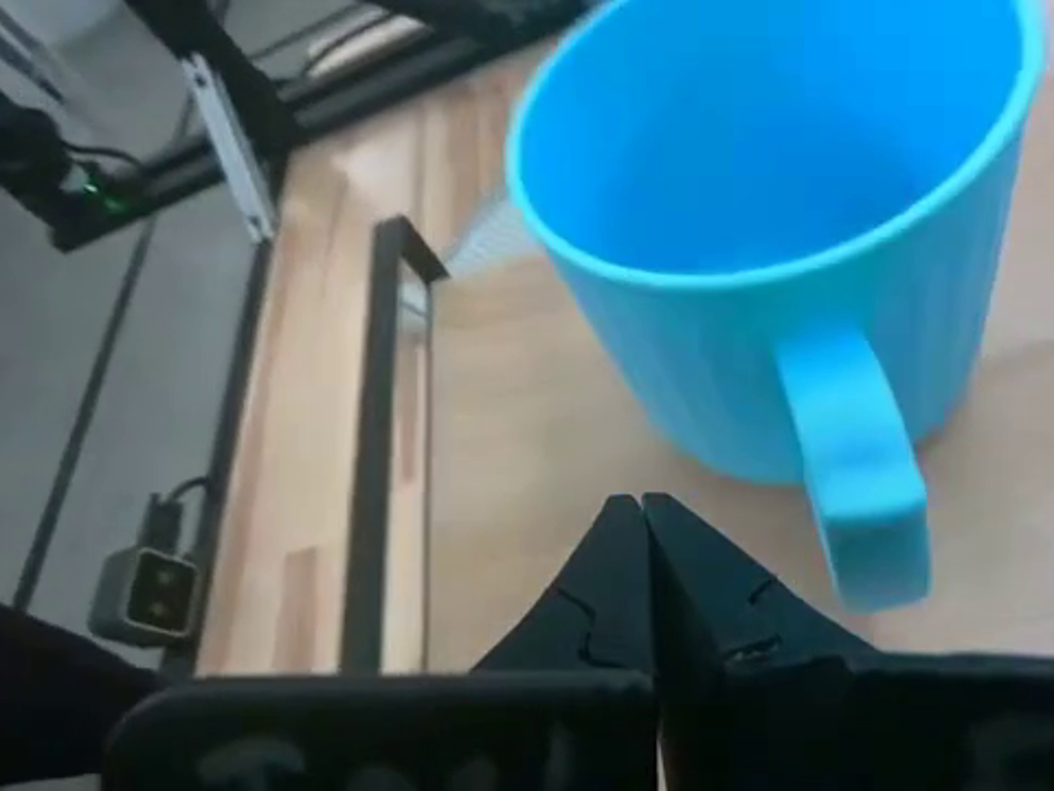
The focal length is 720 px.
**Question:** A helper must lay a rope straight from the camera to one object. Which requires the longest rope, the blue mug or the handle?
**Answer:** the blue mug

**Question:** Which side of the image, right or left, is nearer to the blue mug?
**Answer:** right

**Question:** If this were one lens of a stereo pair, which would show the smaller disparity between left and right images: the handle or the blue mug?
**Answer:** the blue mug

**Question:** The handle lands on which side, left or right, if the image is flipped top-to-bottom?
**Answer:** right

